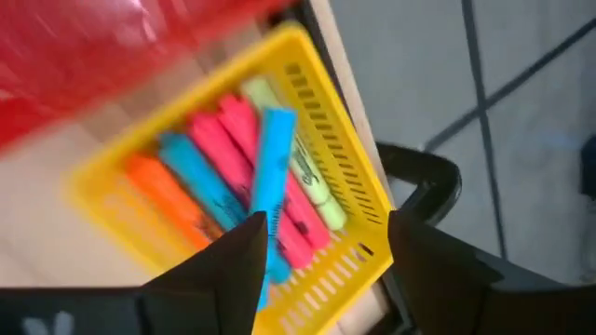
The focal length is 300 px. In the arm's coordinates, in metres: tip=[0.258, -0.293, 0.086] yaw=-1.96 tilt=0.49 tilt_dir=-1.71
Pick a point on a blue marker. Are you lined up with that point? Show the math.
Blue marker: pixel (273, 182)
Going straight down, the gripper lands at: (268, 180)
Gap right in the image ~ 0.003 m
Gap up in the image ~ -0.002 m
Image right, in the arm's axes = (cos(yaw), sin(yaw)) = (cos(-1.96), sin(-1.96)) = (-0.379, -0.925)
Image up, in the arm's axes = (-sin(yaw), cos(yaw)) = (0.925, -0.379)
Move = gap right * image right + gap up * image up = 0.003 * (-0.379, -0.925) + (-0.002) * (0.925, -0.379) = (-0.003, -0.002) m
Goal = tip + move = (0.258, -0.293) + (-0.003, -0.002) = (0.255, -0.295) m
Distance to move = sqrt((-0.003)**2 + (-0.002)**2) = 0.004 m
Lined up (within 0.02 m)? 0.004 < 0.02, so yes
